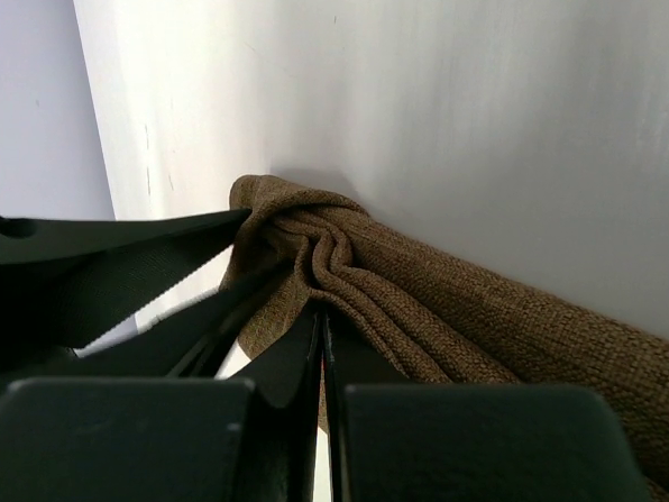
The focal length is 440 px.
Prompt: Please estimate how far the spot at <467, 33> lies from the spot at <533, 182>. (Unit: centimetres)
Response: 3.5 centimetres.

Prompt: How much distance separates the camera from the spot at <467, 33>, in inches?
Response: 3.7 inches.

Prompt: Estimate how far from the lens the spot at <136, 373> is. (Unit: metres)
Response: 0.095 metres.

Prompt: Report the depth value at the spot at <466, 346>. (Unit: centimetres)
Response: 9.9 centimetres.

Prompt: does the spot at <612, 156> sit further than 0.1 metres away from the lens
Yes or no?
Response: No.

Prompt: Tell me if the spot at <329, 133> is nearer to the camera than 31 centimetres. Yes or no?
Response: Yes.

